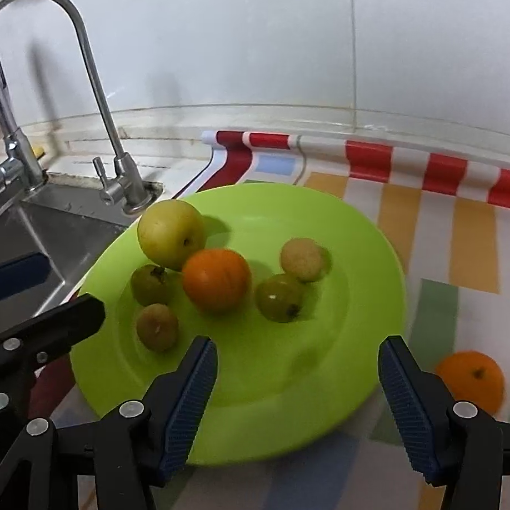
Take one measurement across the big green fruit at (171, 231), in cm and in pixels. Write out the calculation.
True span ≈ 4.7 cm
Edges: (146, 256), (195, 208)
Apparent span = √((195 − 146)² + (256 − 208)²) = 69 px
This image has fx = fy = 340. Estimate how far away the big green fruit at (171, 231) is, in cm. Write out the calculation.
Distance from the camera = focal length × true span / apparent span = 340 × 4.7 / 69 = 23.2 cm
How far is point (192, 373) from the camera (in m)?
0.09
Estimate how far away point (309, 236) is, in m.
0.25
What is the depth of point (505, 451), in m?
0.06
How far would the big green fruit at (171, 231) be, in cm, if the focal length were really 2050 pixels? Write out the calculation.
Distance from the camera = focal length × true span / apparent span = 2050 × 4.7 / 69 = 139.6 cm
